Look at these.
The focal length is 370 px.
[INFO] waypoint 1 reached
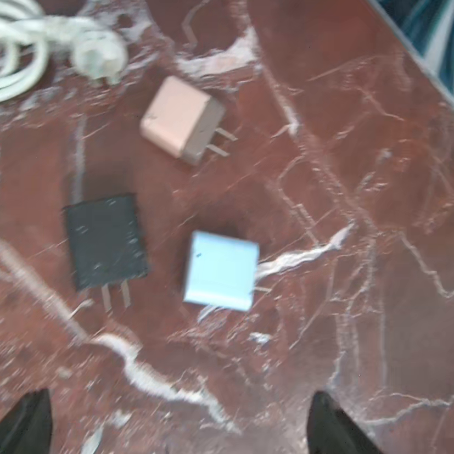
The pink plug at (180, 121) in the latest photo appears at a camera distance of 25 cm.
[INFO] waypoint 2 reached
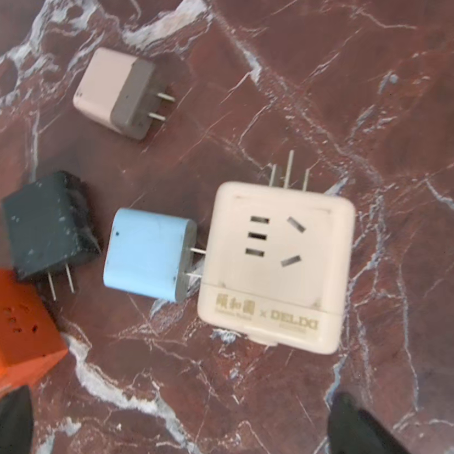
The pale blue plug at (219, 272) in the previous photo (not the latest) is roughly 4 cm across.
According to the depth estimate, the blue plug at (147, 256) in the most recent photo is 20 cm from the camera.
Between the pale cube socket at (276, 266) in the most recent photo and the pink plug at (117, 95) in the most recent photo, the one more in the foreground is the pale cube socket.
